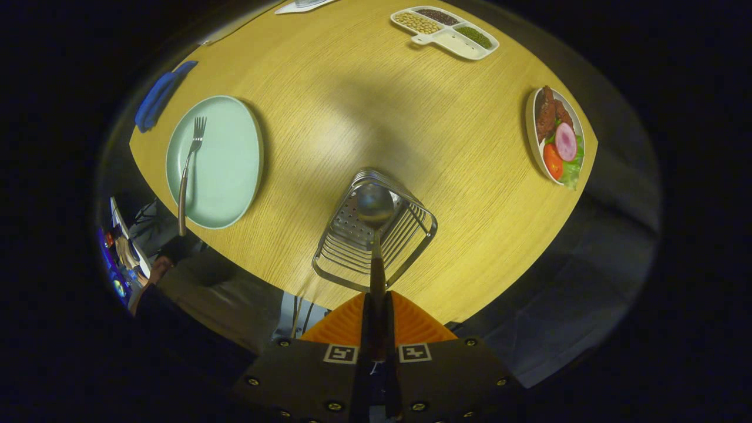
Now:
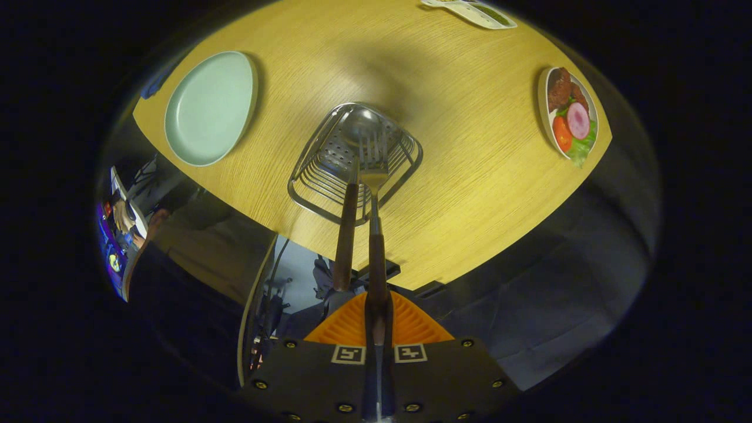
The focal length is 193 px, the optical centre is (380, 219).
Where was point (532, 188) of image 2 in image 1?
[532, 221]
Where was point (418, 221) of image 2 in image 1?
[431, 273]
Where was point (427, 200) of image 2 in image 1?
[438, 253]
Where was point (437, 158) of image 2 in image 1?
[442, 215]
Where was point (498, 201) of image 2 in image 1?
[503, 242]
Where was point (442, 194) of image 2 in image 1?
[450, 246]
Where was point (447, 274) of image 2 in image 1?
[462, 313]
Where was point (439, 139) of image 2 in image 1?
[443, 196]
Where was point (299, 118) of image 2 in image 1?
[308, 186]
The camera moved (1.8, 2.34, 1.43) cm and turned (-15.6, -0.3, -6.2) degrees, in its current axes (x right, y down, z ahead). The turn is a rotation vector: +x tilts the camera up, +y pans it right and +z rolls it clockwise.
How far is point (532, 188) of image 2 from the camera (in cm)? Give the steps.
Same point in image 1: (532, 221)
Lens distortion: too large to triangulate
Estimated depth ≈ 25.5 cm
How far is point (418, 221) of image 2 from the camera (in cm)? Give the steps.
Same point in image 1: (431, 273)
Lens distortion: too large to triangulate
Estimated depth ≈ 30.0 cm
